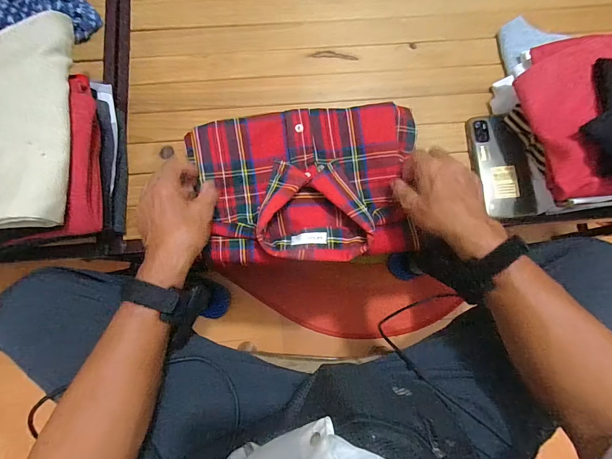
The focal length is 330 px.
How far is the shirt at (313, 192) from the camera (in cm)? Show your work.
Edge pixels: (184, 139), (416, 139)
Physical size ≈ 32.6 cm
Size in pixels = 416 - 184 = 232 px
Depth = focal length * physical size / size in pixels = 330 * 32.6 / 232 = 46.4 cm
